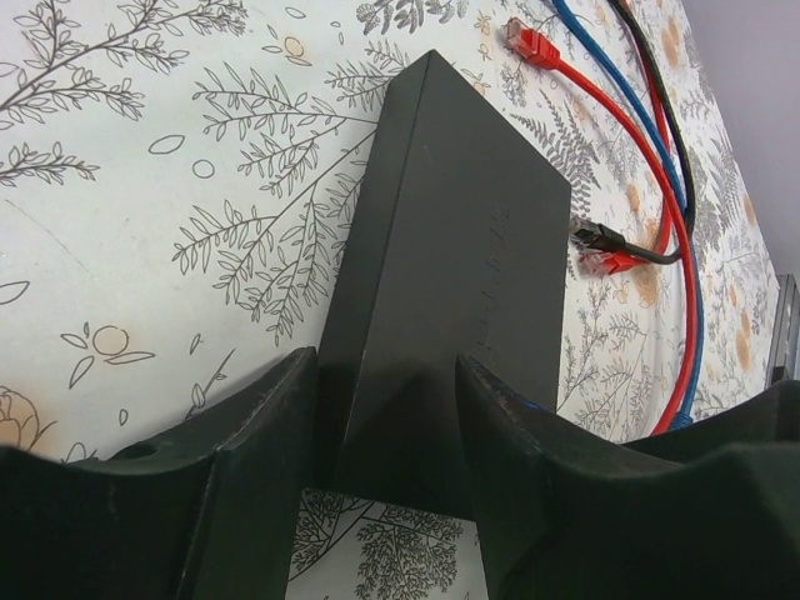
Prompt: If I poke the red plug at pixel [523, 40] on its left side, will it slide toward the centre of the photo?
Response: no

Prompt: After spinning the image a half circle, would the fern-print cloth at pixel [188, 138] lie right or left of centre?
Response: right

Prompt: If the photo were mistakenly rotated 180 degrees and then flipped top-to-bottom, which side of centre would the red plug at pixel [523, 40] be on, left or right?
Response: left

